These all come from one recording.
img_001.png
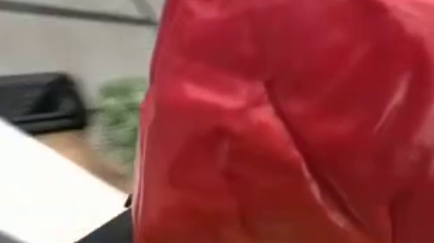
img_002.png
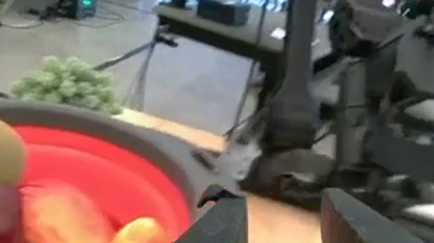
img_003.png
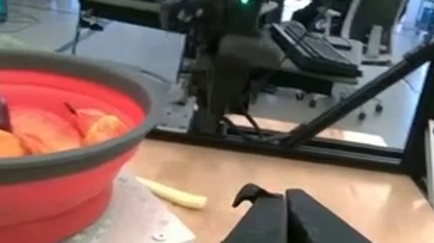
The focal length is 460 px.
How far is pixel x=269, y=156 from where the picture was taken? Looks like 772 mm.
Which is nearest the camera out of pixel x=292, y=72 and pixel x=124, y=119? Pixel x=124, y=119, I think.
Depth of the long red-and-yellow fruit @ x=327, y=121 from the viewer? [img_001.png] Its depth is about 60 mm.
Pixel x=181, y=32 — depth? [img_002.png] It's 1214 mm away.
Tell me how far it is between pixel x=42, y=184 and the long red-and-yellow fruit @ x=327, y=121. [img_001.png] I get 344 mm.
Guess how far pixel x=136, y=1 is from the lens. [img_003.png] About 1202 mm from the camera.
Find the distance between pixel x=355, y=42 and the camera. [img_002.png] Close to 454 mm.
